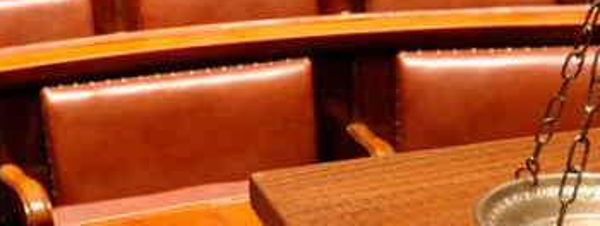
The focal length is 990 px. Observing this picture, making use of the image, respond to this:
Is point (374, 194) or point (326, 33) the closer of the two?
point (374, 194)

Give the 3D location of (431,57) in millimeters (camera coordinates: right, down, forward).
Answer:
(226, -97, 1767)

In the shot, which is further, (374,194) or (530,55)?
(530,55)

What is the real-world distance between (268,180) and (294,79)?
0.88m

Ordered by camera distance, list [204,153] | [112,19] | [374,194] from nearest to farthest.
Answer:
[374,194] < [204,153] < [112,19]

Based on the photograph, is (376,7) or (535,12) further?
(376,7)

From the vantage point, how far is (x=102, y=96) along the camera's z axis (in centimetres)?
165

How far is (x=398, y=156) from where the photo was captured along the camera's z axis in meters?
0.92

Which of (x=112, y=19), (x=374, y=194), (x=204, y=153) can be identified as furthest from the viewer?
(x=112, y=19)

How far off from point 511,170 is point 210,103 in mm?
869

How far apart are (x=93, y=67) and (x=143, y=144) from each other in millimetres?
171

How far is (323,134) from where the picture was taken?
6.33 feet

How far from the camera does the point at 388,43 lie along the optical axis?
6.17 ft

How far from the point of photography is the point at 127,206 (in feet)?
5.55

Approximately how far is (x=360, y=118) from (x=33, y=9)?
2.98 ft

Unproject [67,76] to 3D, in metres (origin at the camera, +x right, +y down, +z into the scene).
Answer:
(-0.41, -0.07, 1.73)

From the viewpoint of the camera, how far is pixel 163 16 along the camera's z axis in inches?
96.7

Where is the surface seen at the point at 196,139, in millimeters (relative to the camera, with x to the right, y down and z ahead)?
(-179, 46, 1710)

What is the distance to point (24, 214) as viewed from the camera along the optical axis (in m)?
1.55

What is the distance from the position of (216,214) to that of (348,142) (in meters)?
0.65

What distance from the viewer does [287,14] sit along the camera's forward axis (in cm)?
255

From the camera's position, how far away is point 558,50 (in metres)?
1.77

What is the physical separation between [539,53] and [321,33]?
0.38 metres
